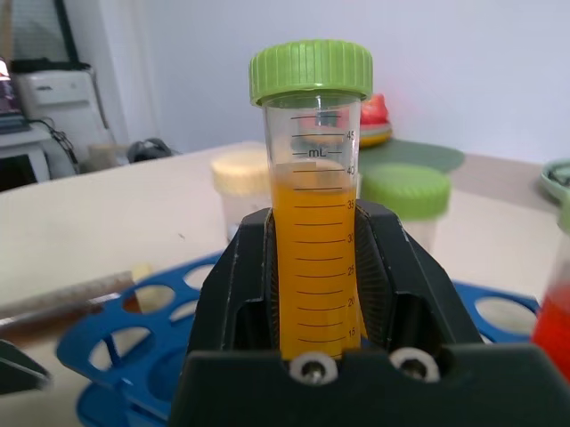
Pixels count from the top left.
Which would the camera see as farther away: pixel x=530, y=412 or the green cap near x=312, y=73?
The green cap near x=312, y=73
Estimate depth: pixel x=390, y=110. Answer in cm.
66.1 centimetres
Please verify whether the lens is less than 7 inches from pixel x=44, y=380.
Yes
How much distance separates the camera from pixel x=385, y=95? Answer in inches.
26.0 inches
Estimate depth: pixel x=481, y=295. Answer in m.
0.169 metres
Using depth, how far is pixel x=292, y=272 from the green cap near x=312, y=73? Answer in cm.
5.1 centimetres
